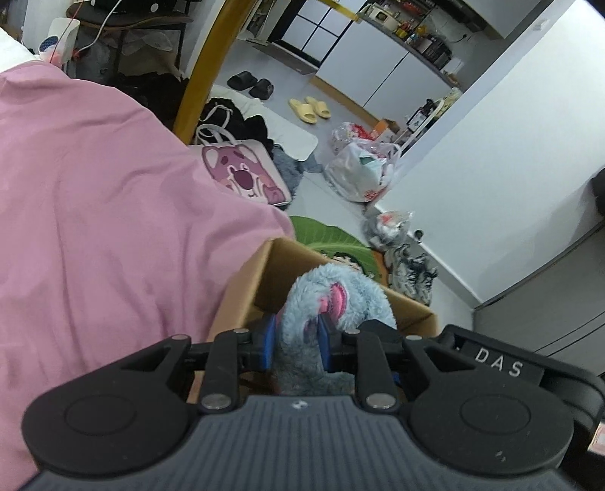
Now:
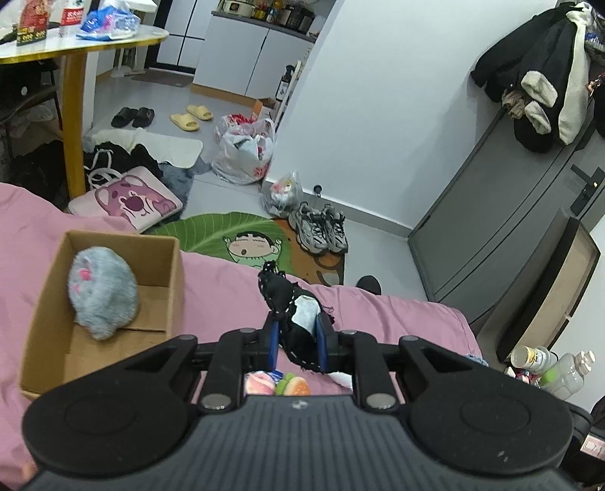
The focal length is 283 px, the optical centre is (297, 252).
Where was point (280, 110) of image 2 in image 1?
[409, 141]
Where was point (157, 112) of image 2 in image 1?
[275, 89]
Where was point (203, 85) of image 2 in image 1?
[326, 82]
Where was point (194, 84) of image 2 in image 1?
[316, 77]
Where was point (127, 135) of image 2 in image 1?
[243, 101]
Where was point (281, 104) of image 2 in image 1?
[412, 135]
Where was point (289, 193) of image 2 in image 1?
[397, 230]
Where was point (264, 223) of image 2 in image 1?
[362, 249]
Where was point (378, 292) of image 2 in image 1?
hidden
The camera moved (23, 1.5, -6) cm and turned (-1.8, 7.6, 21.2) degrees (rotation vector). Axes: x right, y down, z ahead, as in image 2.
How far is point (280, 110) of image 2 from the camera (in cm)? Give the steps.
In image 1: (409, 141)
Lens distortion: too large to triangulate
Estimated depth ≈ 131.8 cm
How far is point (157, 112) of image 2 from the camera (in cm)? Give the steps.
In image 1: (275, 89)
Lens distortion: too large to triangulate
Estimated depth ≈ 156.5 cm
